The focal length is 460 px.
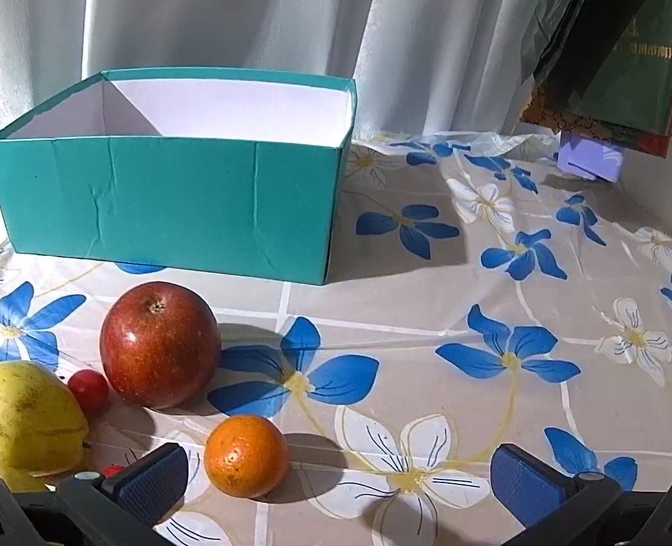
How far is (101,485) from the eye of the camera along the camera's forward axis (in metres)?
0.084

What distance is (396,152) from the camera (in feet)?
1.867

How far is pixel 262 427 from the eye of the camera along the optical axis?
0.204 metres

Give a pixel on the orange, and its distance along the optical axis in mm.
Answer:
(246, 457), 191 mm

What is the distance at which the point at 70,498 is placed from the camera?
0.230 ft

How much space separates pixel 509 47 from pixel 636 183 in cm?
27.4

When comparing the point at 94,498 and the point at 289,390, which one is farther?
the point at 289,390

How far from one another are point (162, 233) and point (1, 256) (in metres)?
0.167

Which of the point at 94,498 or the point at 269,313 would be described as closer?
the point at 94,498

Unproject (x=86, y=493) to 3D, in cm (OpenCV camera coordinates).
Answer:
(-4.9, 4.1, 7.4)

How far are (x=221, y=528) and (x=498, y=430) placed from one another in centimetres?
17.2

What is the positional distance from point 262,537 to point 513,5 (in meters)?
0.648

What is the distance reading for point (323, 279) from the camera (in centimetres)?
34.6

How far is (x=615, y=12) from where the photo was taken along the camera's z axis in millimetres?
334

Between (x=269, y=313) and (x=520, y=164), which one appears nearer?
(x=269, y=313)

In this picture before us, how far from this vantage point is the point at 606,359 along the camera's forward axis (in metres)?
0.323

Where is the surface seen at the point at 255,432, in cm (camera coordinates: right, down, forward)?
(-3.7, 7.1, 19.9)

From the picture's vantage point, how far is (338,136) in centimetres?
48.2
